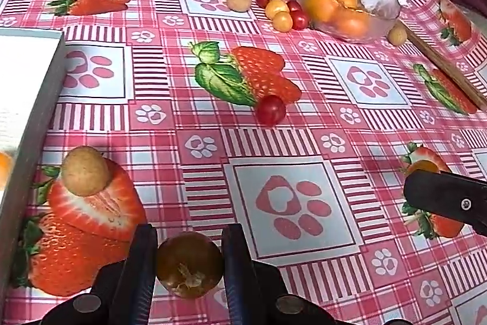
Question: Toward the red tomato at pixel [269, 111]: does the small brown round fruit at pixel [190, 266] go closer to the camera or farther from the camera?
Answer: farther

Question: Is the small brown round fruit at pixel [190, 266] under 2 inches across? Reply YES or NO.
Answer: YES

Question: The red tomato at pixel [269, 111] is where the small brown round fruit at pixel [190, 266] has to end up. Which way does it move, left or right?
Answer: right

